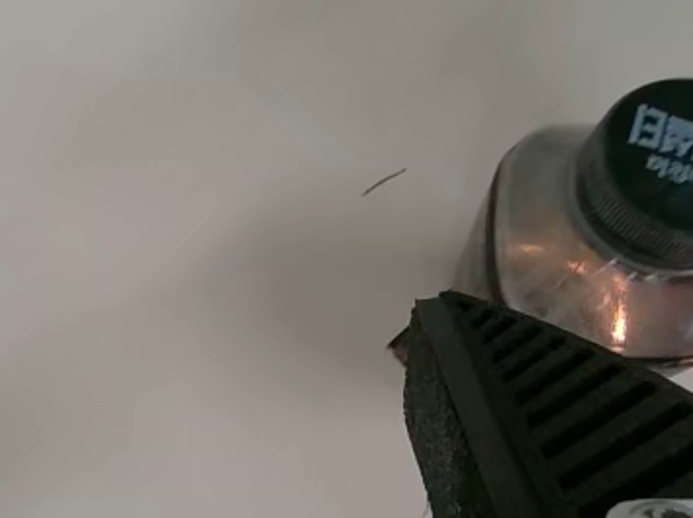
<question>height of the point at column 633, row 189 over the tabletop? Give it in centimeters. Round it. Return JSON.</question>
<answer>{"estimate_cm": 17}</answer>
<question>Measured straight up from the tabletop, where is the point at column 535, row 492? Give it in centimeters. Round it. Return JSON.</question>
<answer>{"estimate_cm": 23}</answer>
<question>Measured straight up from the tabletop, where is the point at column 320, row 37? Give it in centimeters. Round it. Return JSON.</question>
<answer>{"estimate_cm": 0}</answer>
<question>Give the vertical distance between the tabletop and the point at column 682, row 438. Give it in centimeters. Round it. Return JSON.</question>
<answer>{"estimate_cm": 23}</answer>
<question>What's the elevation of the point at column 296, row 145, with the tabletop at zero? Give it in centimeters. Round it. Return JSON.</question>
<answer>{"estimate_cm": 0}</answer>
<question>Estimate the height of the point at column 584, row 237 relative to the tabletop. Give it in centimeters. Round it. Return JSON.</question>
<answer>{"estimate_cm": 15}</answer>
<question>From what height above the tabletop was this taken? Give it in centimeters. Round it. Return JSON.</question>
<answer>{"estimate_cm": 32}</answer>
